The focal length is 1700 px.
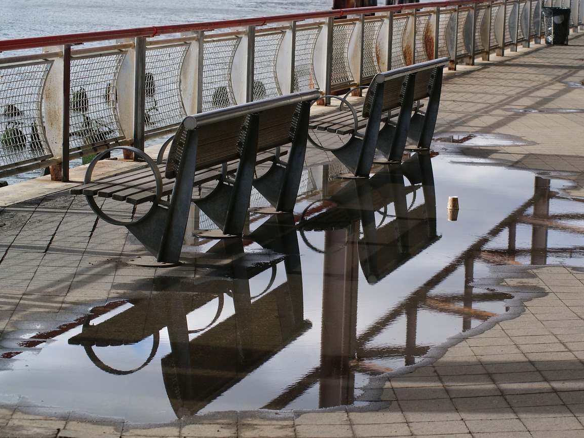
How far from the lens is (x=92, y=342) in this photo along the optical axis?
8462 millimetres

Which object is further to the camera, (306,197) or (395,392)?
(306,197)

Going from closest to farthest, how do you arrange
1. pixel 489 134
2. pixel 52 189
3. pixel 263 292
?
pixel 263 292 < pixel 52 189 < pixel 489 134

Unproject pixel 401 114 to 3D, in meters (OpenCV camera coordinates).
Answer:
(1.14, -1.09, 17.75)

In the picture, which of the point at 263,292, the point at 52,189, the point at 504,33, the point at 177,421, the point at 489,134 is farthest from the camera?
the point at 504,33

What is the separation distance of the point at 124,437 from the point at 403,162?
12.0 m

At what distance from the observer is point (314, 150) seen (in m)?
19.5

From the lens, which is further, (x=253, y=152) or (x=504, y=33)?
(x=504, y=33)

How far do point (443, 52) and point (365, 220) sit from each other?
24.1m

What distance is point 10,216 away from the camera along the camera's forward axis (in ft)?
42.3

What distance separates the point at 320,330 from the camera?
8922 millimetres

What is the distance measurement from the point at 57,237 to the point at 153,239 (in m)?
1.24

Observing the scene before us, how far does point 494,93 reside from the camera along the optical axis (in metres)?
30.6

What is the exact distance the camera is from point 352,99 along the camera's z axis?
91.4 ft

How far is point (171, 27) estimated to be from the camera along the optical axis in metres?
17.7

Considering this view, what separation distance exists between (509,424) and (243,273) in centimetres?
411

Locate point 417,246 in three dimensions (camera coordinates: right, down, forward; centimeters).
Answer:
(89, 20, 1219)

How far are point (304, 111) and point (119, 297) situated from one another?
400 centimetres

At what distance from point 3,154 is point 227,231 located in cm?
283

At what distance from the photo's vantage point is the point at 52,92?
15203 millimetres

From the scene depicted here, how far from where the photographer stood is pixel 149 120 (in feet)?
60.5

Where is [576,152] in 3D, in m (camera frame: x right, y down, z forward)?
(3.26, -0.76, 19.55)

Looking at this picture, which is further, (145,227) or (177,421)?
(145,227)
